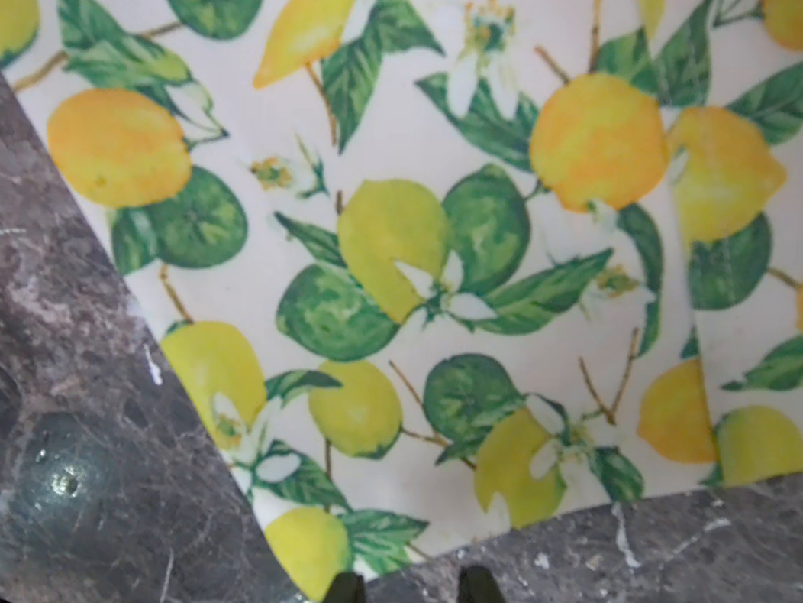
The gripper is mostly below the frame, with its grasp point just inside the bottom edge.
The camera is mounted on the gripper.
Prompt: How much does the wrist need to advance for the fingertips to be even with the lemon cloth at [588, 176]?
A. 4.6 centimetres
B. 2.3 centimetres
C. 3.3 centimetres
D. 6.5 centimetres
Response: C. 3.3 centimetres

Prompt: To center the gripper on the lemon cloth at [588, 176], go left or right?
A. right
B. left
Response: A. right

